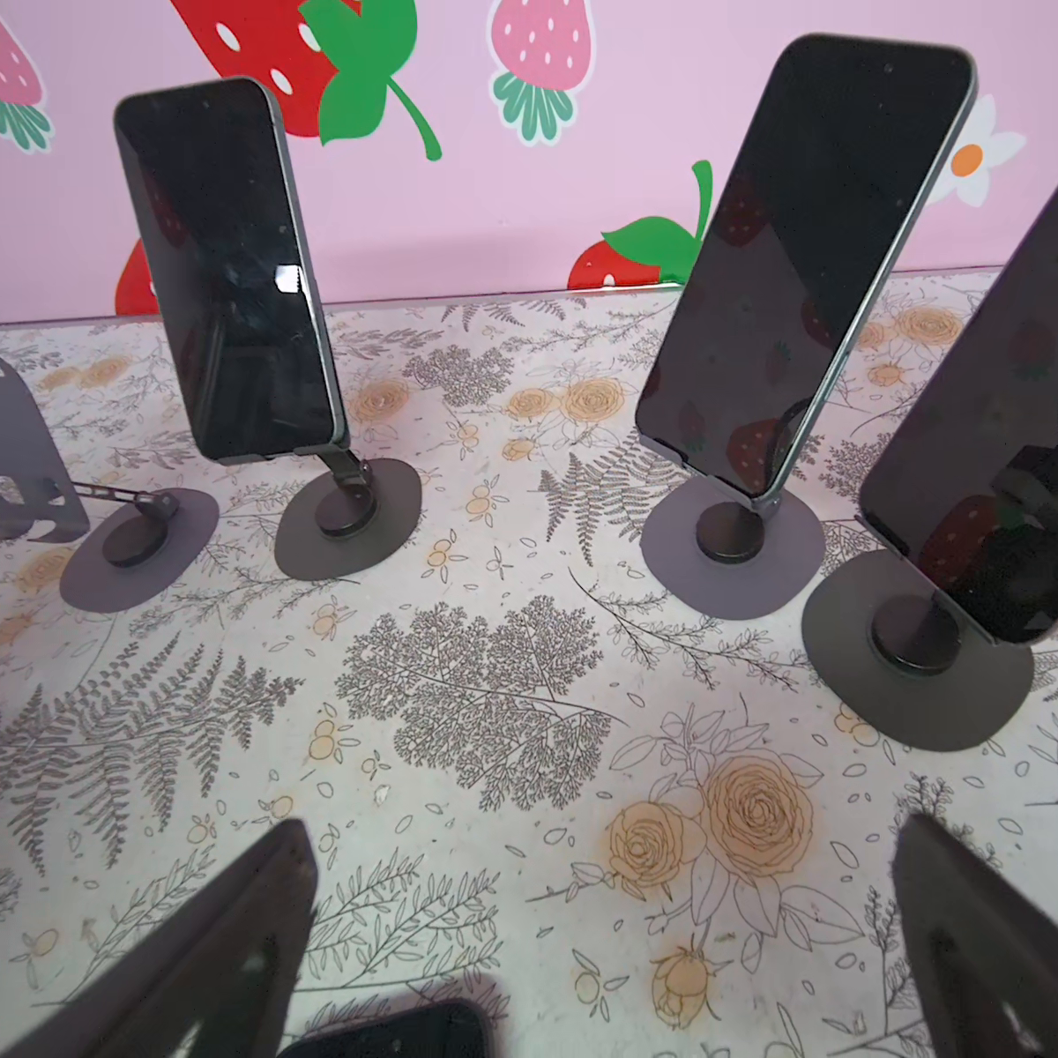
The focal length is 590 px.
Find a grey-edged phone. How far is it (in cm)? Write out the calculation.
Pixel: (199, 137)
Edge pixels: (154, 288), (307, 256)
Apparent span = √((307 - 154)² + (288 - 256)²) = 156 px
True span ≈ 7.2 cm
Distance = focal length × true span / apparent span = 590 × 7.2 / 156 = 27.2 cm
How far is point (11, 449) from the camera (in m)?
0.28
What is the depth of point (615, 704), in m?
0.25
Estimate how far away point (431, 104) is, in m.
0.41
